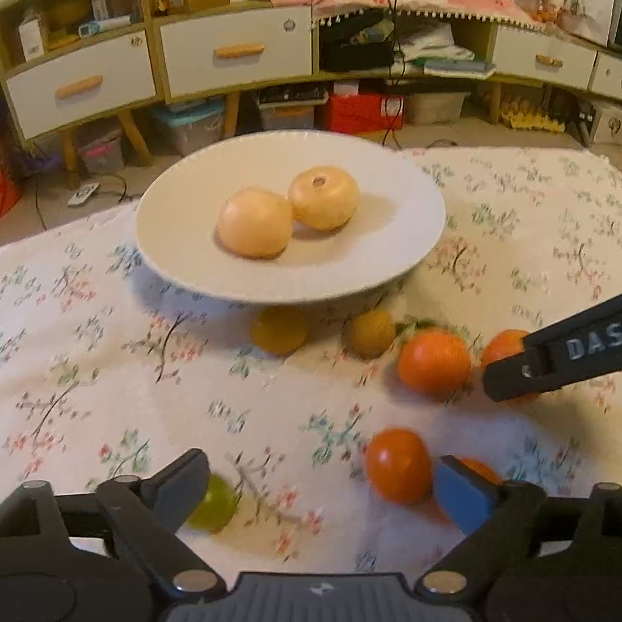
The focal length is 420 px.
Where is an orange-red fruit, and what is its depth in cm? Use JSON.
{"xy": [399, 465], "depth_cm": 18.0}
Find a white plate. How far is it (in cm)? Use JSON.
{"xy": [390, 257], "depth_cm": 24.5}
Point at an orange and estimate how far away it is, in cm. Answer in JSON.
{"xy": [501, 344], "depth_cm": 18.9}
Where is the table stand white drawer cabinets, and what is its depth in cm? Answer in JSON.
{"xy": [237, 47], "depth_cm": 78.3}
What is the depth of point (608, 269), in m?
0.29
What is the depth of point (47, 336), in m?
0.24
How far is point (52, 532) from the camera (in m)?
0.07
